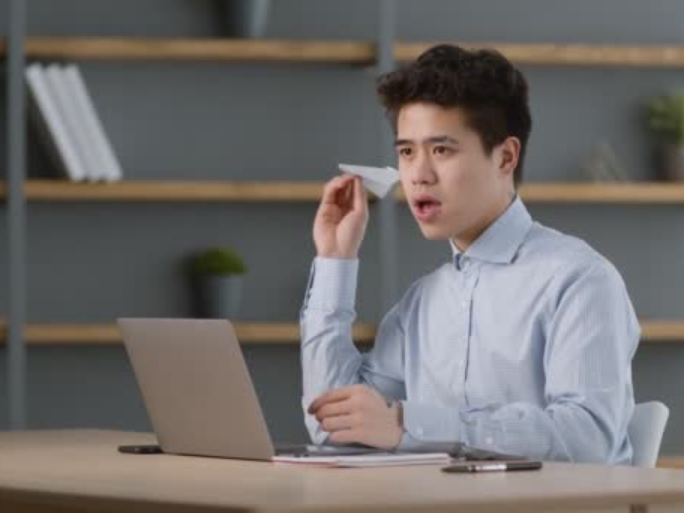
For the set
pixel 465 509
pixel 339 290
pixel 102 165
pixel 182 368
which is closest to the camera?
pixel 465 509

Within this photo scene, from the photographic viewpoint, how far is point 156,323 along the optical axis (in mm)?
4130

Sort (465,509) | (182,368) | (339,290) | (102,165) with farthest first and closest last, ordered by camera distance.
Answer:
(102,165)
(339,290)
(182,368)
(465,509)

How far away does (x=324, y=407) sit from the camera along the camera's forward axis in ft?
12.9

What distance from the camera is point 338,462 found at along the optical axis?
12.0ft

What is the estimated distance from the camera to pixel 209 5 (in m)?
8.64

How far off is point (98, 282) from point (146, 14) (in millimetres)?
782

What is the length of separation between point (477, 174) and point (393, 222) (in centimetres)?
372

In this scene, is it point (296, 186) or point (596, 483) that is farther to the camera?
point (296, 186)

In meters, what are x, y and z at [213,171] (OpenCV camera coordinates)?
(-0.37, -0.24, 8.66)

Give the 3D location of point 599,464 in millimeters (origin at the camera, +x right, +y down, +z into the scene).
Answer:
(339, 274, 3957)

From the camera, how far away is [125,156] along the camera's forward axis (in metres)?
8.55

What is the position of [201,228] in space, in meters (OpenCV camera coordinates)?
(-0.40, -0.08, 8.62)

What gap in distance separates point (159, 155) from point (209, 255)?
0.36 m

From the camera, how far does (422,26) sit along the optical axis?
8.92 meters

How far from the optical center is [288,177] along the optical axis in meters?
8.71

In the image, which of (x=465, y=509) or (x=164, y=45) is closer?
(x=465, y=509)

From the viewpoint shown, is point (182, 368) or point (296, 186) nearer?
point (182, 368)

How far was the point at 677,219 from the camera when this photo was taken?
9125 millimetres

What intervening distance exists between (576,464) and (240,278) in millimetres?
4847

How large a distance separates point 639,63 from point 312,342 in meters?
4.01

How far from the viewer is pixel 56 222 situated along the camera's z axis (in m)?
8.50

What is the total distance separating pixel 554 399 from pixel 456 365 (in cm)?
42
